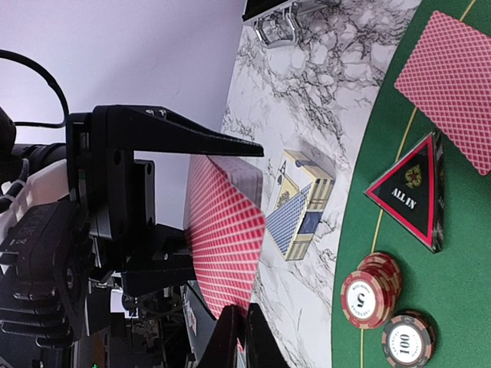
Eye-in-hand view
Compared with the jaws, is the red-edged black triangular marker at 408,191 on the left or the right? right
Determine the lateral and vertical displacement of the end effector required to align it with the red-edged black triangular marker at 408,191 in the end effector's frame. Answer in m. 0.098 m right, 0.025 m up
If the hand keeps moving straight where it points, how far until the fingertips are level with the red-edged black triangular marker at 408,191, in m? 0.055 m
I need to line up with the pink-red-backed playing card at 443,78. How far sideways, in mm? 119 mm right
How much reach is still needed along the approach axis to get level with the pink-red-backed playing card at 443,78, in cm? 6.7 cm
